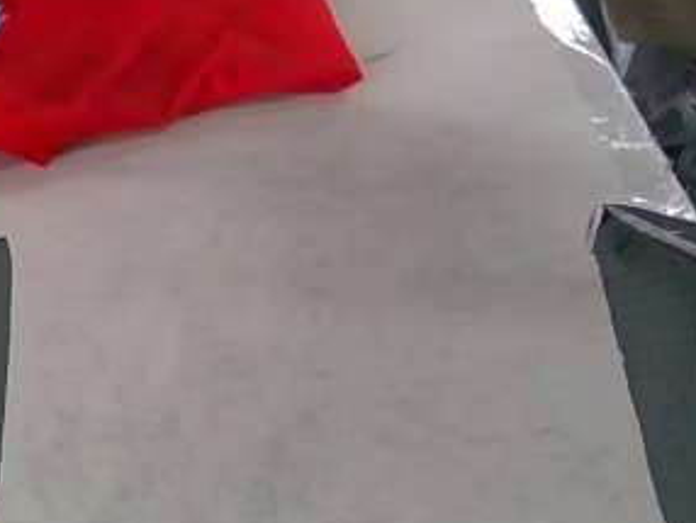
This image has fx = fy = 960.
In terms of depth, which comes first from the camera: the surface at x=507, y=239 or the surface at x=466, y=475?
The surface at x=466, y=475
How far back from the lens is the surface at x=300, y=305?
About 34.9 centimeters
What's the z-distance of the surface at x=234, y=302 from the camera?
About 34.7 centimeters
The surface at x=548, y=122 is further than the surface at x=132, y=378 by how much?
About 11.4 centimeters
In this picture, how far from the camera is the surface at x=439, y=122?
About 43.0 centimeters
